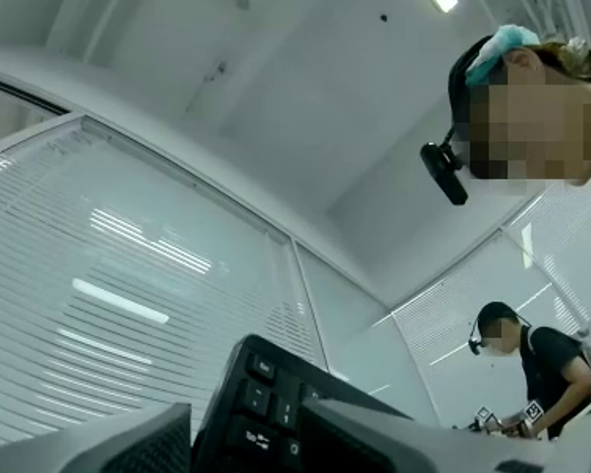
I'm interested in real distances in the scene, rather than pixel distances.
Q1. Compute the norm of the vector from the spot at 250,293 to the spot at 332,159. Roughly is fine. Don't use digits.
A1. Two hundred ten centimetres.

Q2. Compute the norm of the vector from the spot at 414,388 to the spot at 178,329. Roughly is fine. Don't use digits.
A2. One hundred forty-eight centimetres.

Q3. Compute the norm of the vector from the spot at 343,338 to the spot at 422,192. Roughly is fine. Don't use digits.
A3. One hundred eighty-eight centimetres.

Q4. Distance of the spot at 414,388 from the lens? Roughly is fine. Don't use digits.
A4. One hundred twenty-five centimetres.

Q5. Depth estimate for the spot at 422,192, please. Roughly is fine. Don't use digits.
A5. Two hundred thirty-one centimetres.

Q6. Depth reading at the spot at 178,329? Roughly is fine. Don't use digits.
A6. Forty-seven centimetres.

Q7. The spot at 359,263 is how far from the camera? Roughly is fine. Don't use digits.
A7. Two hundred seventeen centimetres.

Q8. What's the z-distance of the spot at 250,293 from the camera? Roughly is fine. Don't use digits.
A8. Seventy-eight centimetres.

